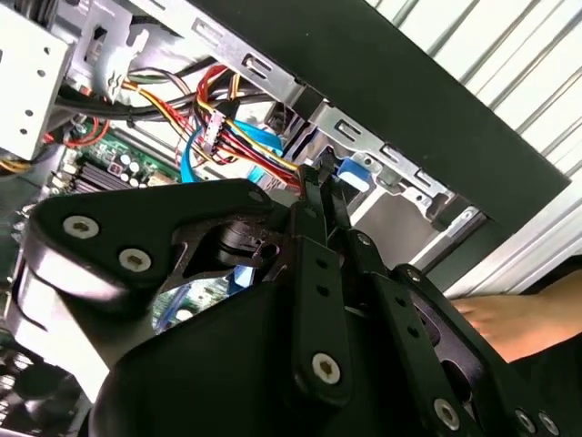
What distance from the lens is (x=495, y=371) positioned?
9.1cm

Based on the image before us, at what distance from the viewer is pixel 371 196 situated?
0.191 meters

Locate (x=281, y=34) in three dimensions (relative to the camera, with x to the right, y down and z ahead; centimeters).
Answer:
(-0.3, -6.7, 13.2)

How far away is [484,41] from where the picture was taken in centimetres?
29.6

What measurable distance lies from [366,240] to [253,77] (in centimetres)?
7.9

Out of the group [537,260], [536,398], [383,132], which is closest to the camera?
[536,398]

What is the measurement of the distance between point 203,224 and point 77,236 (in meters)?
0.031

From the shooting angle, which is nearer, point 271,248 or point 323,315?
point 323,315

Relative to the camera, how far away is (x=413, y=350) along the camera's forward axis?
0.078m

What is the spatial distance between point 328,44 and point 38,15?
0.401ft

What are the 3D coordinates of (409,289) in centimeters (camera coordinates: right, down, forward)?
(3.9, 2.4, 11.6)

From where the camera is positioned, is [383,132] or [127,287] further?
[383,132]

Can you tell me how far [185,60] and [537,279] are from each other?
465mm

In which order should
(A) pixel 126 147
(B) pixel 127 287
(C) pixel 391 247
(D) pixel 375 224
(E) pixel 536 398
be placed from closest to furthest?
(B) pixel 127 287 < (E) pixel 536 398 < (C) pixel 391 247 < (D) pixel 375 224 < (A) pixel 126 147

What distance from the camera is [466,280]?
0.433m

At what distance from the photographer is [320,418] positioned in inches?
2.40

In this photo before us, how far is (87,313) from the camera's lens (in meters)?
0.068

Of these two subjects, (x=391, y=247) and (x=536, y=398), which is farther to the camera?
(x=391, y=247)

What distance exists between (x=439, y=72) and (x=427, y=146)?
0.031m

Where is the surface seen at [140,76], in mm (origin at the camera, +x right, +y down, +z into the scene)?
(-116, -108, 277)

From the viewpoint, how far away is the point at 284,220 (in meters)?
0.119

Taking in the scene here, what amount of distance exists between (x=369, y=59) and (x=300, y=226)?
0.075 m

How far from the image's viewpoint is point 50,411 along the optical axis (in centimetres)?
32.6
